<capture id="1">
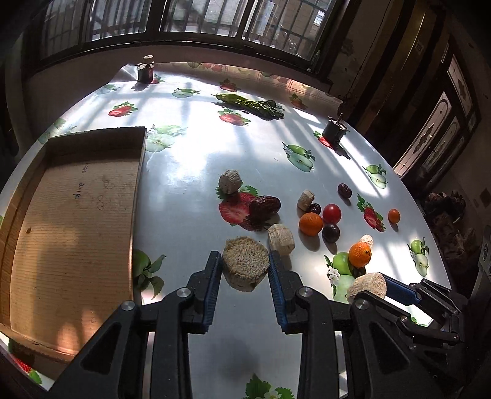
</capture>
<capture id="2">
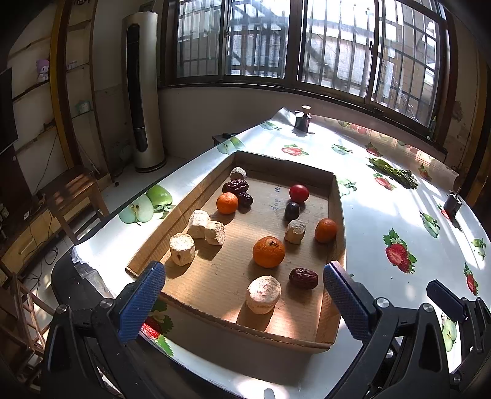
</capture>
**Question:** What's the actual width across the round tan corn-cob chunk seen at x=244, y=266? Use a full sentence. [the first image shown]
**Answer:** The span of the round tan corn-cob chunk seen at x=244, y=266 from edge to edge is 27 mm.

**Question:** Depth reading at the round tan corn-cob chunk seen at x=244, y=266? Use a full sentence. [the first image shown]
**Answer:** The camera is separated from the round tan corn-cob chunk seen at x=244, y=266 by 105 mm.

